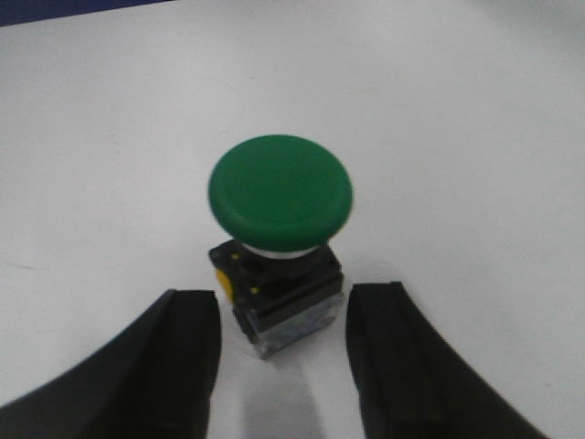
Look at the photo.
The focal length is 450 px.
Measure how far the white table at pixel (475, 137) and the green button at pixel (281, 194) are from each other. Roughly is fine.
16 centimeters
Measure how far the surface at (189, 186) and the surface at (98, 394) are from each other. Roughly is fine.
15 centimeters
Measure how far the surface at (382, 143) and the surface at (66, 380) are from each other. Roughly is fine.
19 centimeters
Measure how far the surface at (396, 360) and the surface at (175, 228) are from each other. Roughly is fine.
14 centimeters
Can you tell how far the white table at pixel (475, 137) is from the camera? Roughly is fine.
24 centimeters
Estimate how far from the lens the surface at (189, 186) is. Roughly is fine.
22 centimeters
